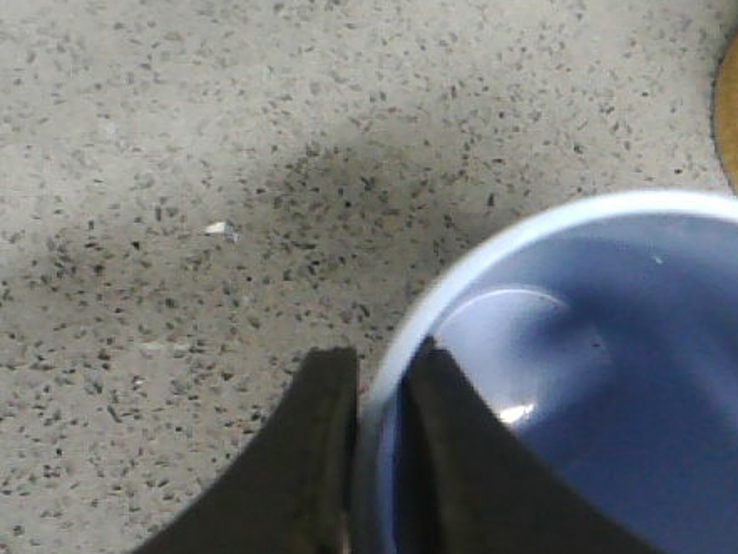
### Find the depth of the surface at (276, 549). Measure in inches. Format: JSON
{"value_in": 3}

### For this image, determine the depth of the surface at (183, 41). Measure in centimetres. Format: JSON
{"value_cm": 21}

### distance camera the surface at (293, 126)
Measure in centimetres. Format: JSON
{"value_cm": 21}

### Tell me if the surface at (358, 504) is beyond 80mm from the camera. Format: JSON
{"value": true}

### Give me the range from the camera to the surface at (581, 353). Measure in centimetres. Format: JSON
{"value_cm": 19}

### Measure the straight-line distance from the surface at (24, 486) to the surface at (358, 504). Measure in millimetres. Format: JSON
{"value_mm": 122}

